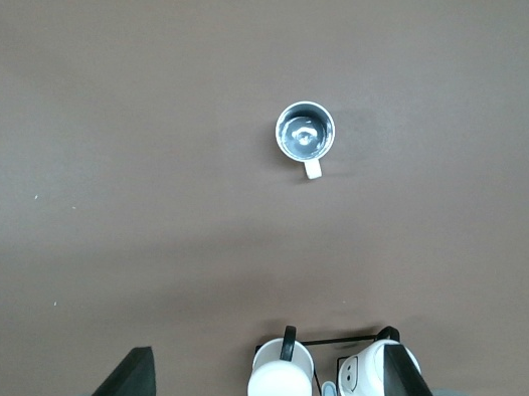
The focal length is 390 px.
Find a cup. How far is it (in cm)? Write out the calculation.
Location: (280, 390)
Edges: (253, 372), (312, 377)
Size in the image = sqrt((312 - 253)^2 + (377 - 372)^2) = 59 px
True size: about 8.2 cm
Depth = focal length * true size / size in the image = 390 * 8.2 / 59 = 54.2 cm
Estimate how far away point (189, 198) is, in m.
0.637
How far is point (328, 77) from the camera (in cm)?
61.5
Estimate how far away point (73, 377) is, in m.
0.668
